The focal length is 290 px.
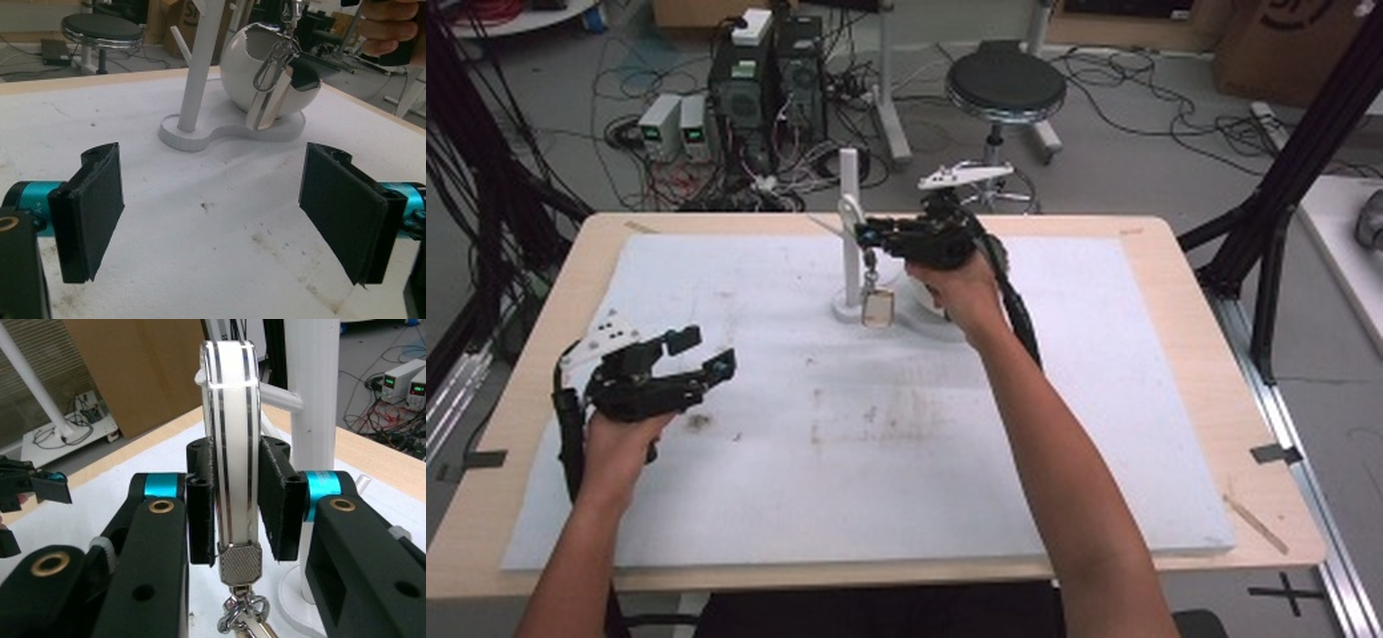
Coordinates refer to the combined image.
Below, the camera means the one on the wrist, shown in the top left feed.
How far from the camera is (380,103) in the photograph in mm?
2881

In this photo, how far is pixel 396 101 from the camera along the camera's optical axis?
304.2cm

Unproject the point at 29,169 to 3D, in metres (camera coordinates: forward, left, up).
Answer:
(0.231, 0.155, -0.009)

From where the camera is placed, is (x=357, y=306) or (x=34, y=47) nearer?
(x=357, y=306)

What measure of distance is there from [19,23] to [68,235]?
2061 millimetres

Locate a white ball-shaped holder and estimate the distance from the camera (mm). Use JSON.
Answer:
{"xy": [240, 74], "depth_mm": 359}

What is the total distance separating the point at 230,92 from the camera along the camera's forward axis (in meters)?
0.388

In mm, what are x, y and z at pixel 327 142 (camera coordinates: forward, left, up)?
(423, -159, 23)

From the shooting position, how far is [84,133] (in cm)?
29.1

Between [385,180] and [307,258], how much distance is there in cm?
20.5

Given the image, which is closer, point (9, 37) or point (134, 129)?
point (134, 129)

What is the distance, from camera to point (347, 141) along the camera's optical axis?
443 millimetres

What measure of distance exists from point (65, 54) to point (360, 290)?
2256mm

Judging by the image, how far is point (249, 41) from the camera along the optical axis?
0.386 meters

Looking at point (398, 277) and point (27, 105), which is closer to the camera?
point (398, 277)

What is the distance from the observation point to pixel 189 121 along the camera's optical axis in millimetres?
317

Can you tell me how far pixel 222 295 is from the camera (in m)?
0.189

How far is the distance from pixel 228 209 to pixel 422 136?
1.568ft
